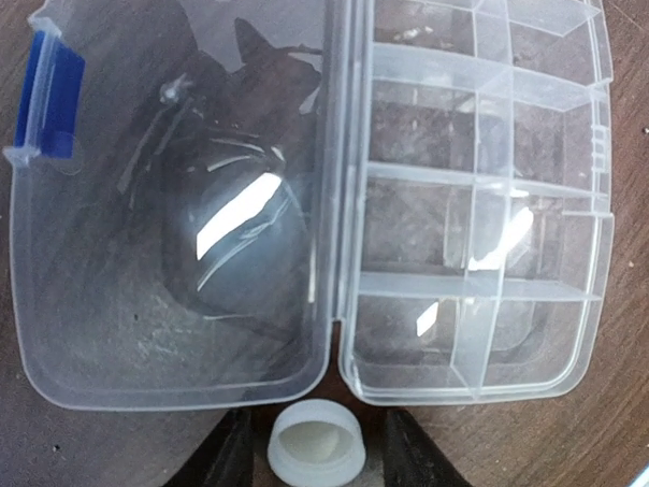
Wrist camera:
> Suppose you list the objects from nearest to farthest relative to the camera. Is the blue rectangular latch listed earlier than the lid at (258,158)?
yes
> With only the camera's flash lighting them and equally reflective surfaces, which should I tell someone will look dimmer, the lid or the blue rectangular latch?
the lid
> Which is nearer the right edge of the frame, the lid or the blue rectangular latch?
the lid
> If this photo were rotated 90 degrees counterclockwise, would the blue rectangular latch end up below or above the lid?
below
